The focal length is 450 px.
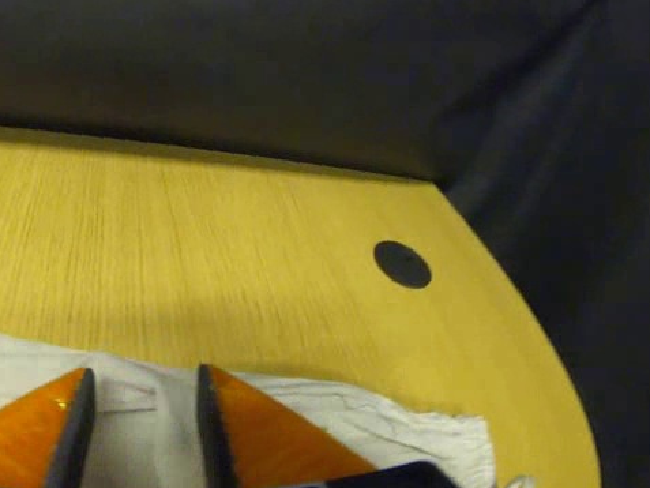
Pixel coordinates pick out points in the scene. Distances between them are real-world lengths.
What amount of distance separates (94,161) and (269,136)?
14.7cm

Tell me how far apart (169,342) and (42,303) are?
6.8cm

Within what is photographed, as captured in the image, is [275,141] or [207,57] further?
[275,141]

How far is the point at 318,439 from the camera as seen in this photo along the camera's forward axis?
10.6 cm

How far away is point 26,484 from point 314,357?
0.182m

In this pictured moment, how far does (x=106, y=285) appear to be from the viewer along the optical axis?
208mm

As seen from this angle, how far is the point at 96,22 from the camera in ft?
0.699

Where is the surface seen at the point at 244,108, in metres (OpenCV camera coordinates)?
(-0.058, -0.118, 0.319)

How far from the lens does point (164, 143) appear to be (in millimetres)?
335

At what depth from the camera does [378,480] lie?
85mm

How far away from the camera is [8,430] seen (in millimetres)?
82

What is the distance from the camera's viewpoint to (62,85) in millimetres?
242

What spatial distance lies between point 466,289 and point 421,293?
6.2 cm

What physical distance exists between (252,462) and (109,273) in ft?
0.541

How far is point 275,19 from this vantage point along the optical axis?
261mm

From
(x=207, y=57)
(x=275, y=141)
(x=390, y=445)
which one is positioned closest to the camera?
(x=390, y=445)

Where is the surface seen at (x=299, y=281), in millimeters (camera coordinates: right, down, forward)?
(-16, 27, 279)

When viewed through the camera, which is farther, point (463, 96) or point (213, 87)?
point (463, 96)

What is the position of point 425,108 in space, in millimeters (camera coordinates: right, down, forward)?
(103, -135, 386)

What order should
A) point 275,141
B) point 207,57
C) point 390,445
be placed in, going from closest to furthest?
1. point 390,445
2. point 207,57
3. point 275,141

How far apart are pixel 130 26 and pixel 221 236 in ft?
0.555

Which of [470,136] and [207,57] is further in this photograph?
[470,136]

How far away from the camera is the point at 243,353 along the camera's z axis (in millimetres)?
219
